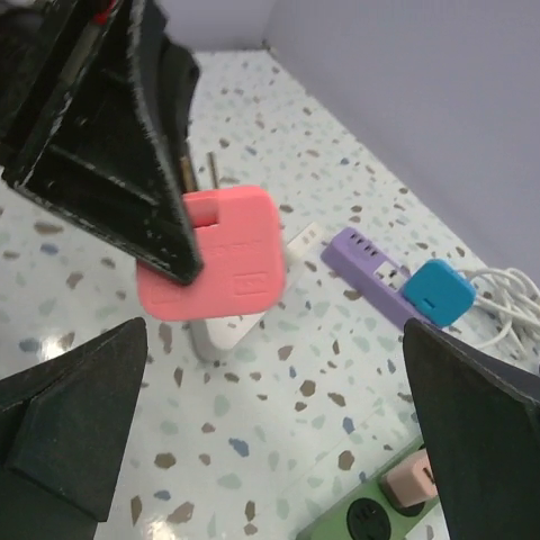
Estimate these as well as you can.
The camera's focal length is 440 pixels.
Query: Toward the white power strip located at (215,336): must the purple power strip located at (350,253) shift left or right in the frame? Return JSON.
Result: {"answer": "left"}
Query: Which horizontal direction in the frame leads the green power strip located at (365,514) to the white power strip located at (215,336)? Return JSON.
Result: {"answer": "left"}
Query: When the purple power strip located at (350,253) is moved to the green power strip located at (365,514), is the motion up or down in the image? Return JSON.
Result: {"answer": "down"}
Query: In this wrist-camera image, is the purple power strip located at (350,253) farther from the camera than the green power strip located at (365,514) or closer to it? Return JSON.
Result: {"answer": "farther"}
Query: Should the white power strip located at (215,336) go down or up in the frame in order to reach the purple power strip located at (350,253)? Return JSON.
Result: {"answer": "up"}
